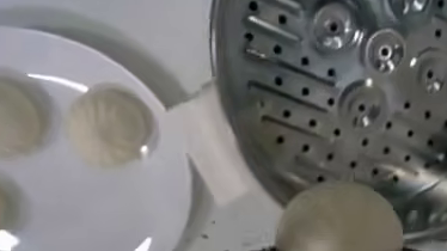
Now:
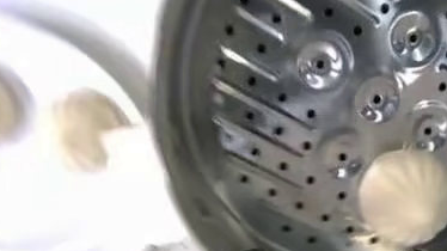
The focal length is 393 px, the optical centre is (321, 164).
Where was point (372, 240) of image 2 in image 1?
[394, 179]
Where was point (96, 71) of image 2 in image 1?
[114, 67]
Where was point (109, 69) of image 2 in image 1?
[122, 65]
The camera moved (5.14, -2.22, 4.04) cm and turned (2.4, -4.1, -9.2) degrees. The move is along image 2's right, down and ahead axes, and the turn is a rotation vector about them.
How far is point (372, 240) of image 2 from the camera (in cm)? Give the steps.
In image 1: (394, 179)
Lens distortion: small
Corrected for the turn = (394, 179) rotated by (-2.4, 4.1, 9.2) degrees = (419, 210)
Disparity in x = 419 - 372 = 47 px
Pixels from centre = 419 - 321 = 98 px
Depth = (focal length * move right - pixels from centre * move ahead) / disparity = (393 * 5.14 - 98 * 4.04) / 47 = (2020.02 - 395.92) / 47 = 1624.1 / 47 = 34.6 cm
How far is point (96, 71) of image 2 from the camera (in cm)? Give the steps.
In image 1: (114, 67)
Lens distortion: small
Corrected for the turn = (114, 67) rotated by (-2.4, 4.1, 9.2) degrees = (166, 59)
Disparity in x = 166 - 96 = 70 px
Pixels from centre = 166 - 321 = -155 px
Depth = (focal length * move right - pixels from centre * move ahead) / disparity = (393 * 5.14 - (-155) * 4.04) / 70 = (2020.02 - (-626.2)) / 70 = 2646.22 / 70 = 37.8 cm
